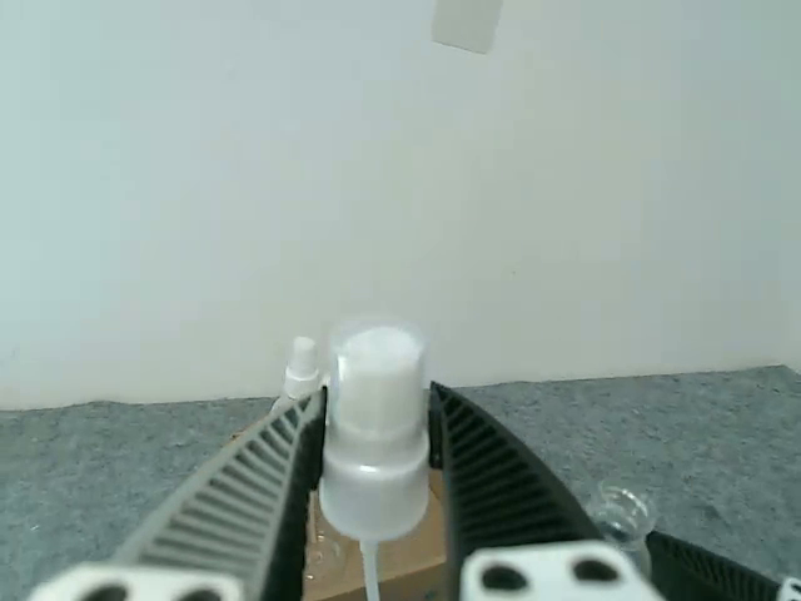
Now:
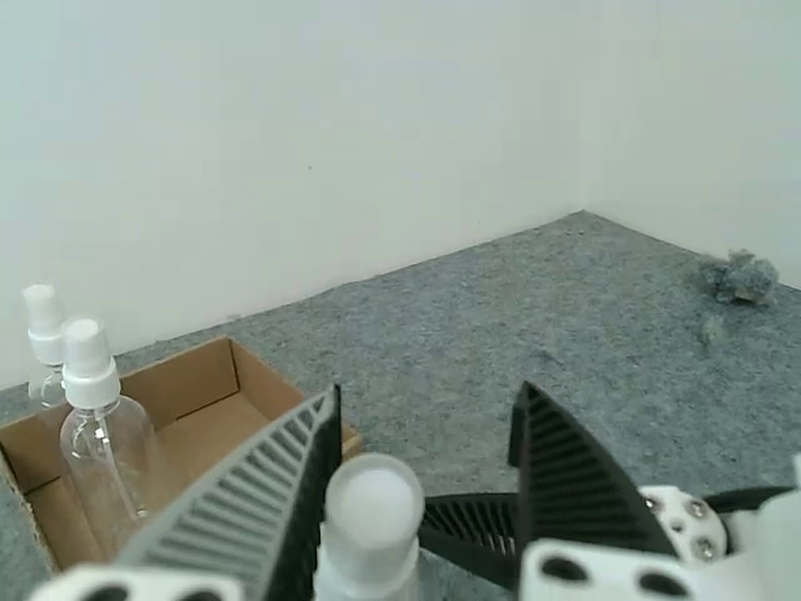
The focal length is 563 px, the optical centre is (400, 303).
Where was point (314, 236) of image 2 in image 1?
[501, 332]
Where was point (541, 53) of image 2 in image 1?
[765, 206]
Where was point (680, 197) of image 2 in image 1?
out of view
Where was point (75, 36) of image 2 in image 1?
[364, 147]
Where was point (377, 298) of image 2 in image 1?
[546, 403]
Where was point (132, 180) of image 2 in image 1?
[371, 259]
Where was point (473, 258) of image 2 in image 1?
[651, 388]
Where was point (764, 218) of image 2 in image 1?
out of view
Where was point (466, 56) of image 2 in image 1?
[685, 199]
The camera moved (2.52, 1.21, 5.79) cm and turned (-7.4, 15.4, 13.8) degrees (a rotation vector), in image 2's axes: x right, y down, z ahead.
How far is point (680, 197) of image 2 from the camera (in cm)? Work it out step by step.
Same point in image 1: out of view, so can't triangulate
Estimated depth ≈ 70.7 cm
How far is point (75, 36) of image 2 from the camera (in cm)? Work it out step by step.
Same point in image 1: (364, 147)
Lens distortion: small
Without the rotation = (364, 147) rotated by (7.4, -15.4, -13.8) degrees = (150, 86)
Shift in x = 150 − 75 = 75 px
Pixels from centre = 150 − 400 = -250 px
Depth = (focal length × move right − pixels from centre × move ahead) ÷ shift = (563 × 2.52 − (-250) × 5.79) ÷ 75 = (1418.76 − (-1447.5)) ÷ 75 = 2866.26 ÷ 75 = 38.2 cm
